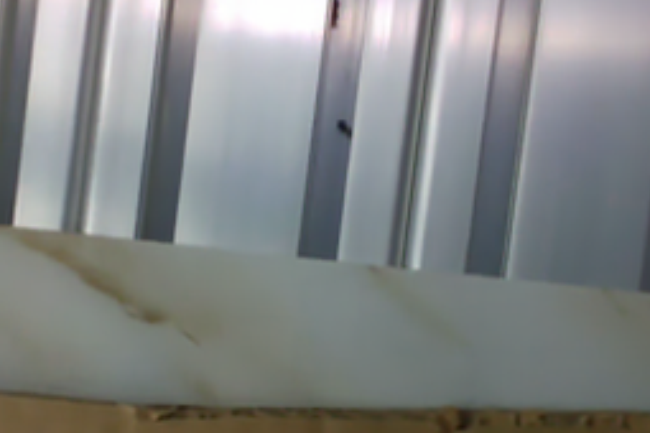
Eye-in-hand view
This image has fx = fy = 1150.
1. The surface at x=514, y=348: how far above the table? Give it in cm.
0.0 cm
